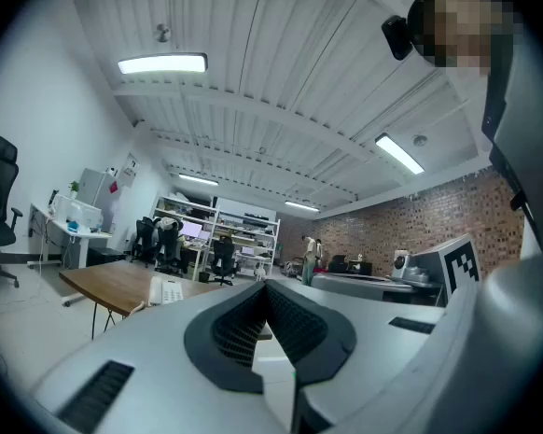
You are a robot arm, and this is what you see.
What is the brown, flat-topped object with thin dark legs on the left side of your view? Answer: It is a wooden table.
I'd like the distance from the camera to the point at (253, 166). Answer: 303 centimeters
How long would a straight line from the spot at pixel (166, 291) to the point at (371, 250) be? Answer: 373 centimeters
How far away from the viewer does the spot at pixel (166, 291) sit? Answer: 53 centimeters
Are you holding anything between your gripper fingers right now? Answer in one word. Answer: No
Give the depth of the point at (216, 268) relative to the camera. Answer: 266 centimeters
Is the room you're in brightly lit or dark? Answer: Brightly lit
